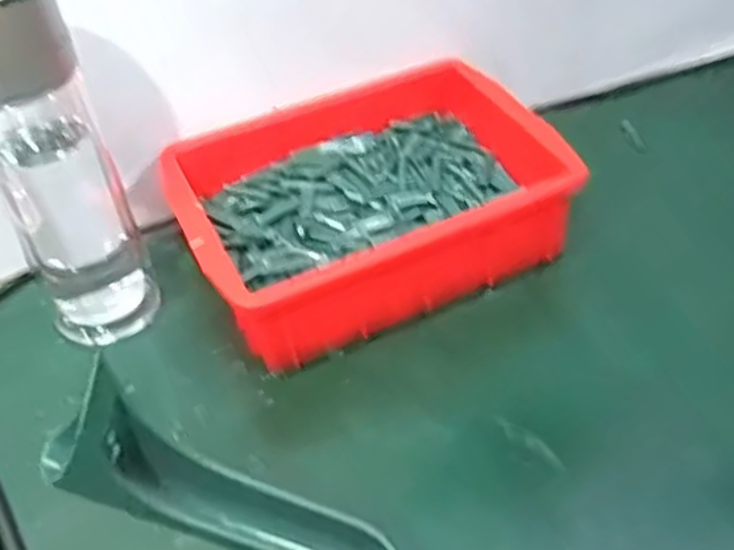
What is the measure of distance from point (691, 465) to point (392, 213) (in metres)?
0.259

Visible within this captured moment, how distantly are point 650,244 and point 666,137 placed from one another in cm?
12.8

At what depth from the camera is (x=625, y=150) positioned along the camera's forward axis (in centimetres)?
66.2

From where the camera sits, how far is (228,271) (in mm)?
497

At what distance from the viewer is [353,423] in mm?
493

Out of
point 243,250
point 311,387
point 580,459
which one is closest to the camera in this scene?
point 580,459

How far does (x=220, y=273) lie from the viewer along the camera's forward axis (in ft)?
1.628

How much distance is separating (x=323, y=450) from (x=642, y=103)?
1.371 feet

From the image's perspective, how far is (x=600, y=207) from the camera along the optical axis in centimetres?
62.6

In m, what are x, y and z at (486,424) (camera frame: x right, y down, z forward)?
(0.070, 0.086, 0.484)

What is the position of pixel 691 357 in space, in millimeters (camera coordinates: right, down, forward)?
(206, 52, 519)

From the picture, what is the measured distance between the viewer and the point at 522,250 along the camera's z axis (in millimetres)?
555

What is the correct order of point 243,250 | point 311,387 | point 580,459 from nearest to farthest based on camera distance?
1. point 580,459
2. point 311,387
3. point 243,250

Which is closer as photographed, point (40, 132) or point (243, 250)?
point (40, 132)

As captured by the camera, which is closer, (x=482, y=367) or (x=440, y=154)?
(x=482, y=367)

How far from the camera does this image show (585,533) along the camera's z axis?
0.435m

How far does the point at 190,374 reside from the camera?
0.536 m

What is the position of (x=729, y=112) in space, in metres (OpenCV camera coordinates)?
(0.316, -0.142, 0.703)

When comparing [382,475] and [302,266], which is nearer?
[382,475]

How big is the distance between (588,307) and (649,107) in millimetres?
237

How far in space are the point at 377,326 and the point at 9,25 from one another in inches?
10.67

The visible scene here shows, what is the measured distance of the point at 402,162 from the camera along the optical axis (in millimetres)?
622

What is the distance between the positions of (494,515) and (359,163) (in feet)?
0.937
